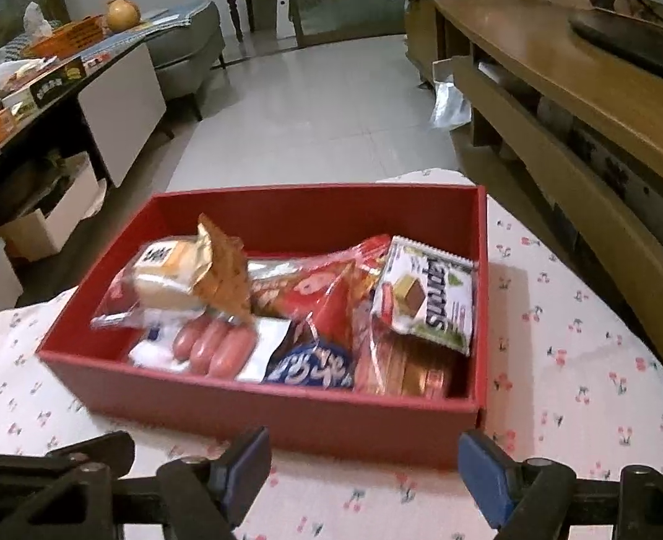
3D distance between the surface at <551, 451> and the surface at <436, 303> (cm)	11
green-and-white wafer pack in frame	Y
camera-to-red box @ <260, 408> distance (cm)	23
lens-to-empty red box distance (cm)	not in view
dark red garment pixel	no dark red garment in this image
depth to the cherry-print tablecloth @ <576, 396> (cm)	25
